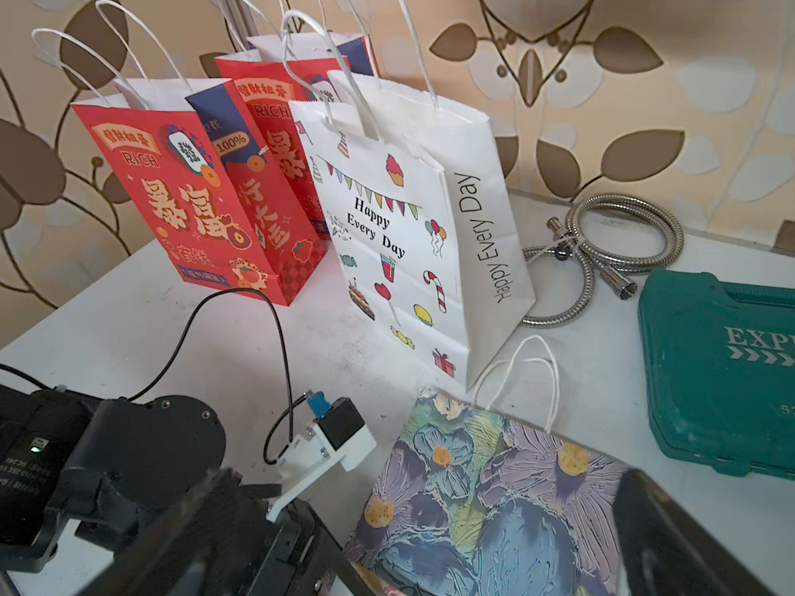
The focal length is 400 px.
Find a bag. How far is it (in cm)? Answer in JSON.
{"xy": [401, 154], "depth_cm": 27.3}
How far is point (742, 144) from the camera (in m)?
0.519
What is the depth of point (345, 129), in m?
0.321
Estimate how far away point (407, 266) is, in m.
0.358
